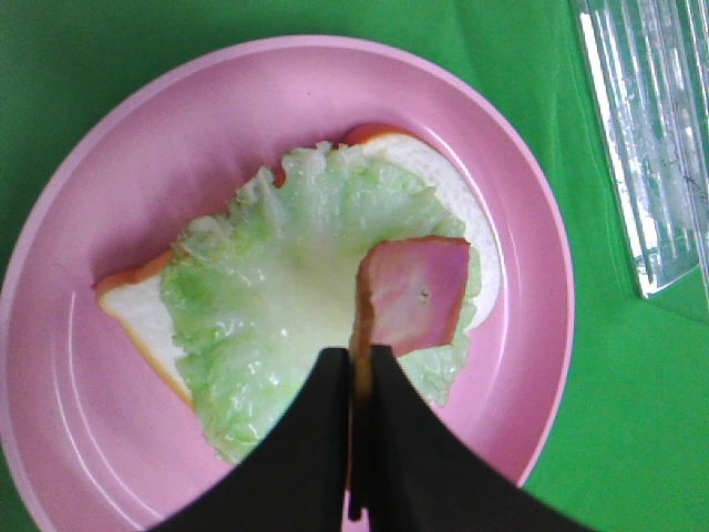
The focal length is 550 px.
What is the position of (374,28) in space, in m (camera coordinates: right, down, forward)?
(0.009, -0.083, 0.214)

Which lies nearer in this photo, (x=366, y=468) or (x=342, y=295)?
(x=366, y=468)

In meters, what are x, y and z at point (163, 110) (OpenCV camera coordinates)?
(-0.056, -0.039, 0.164)

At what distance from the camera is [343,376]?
102 millimetres

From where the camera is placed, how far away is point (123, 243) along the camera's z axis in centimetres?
17.5

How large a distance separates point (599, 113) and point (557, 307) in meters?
0.10

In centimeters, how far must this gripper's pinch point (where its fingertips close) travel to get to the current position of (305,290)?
6.8

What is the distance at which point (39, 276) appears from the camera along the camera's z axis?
0.15 meters

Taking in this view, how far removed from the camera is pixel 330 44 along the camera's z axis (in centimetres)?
17.6

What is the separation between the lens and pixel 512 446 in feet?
0.77

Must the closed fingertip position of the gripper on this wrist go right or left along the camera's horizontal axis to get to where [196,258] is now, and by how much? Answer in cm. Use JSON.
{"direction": "left", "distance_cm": 4.9}

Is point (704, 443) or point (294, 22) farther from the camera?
point (704, 443)

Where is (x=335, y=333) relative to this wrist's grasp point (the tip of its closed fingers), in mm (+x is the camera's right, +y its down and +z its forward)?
(-6, 0, 71)

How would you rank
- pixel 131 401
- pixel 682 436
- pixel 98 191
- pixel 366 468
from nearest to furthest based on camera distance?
pixel 366 468
pixel 98 191
pixel 131 401
pixel 682 436

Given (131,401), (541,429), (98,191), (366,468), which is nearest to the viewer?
(366,468)

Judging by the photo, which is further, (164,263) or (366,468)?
(164,263)

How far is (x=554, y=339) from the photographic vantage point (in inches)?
9.12

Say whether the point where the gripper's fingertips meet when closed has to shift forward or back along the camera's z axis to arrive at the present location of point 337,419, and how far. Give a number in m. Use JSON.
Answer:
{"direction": "back", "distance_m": 0.033}

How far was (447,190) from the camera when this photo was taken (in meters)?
0.21

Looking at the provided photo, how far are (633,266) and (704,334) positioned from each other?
0.08 metres

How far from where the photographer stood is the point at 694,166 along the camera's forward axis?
9.20 inches

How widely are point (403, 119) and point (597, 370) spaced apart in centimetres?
17.4

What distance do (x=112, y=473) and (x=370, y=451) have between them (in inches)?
4.93

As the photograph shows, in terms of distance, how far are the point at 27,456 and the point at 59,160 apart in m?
0.09

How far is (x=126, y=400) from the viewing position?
0.19 meters

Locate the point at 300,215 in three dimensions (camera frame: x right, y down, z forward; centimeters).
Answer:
(-1.7, -0.9, 18.3)

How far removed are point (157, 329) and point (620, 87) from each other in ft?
0.78
